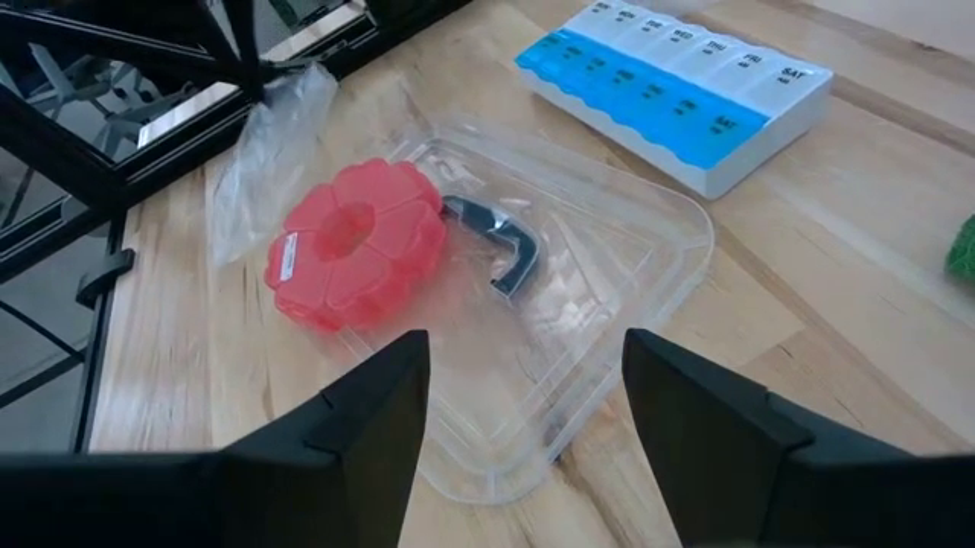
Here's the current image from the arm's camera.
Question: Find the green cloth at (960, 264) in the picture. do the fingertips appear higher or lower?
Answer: Lower.

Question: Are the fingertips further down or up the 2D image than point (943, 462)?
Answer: Up.

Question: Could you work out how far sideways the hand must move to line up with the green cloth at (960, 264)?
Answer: 18.4cm to the right.

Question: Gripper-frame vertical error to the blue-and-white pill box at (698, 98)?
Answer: 5.0cm up.

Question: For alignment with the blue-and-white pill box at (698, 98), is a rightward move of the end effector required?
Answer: Yes.

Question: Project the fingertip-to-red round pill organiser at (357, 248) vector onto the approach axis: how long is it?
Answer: 19.6cm.

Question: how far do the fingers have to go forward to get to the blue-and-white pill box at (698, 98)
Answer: 20.3cm.

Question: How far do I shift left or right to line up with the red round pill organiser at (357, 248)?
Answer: 9.1cm to the left.

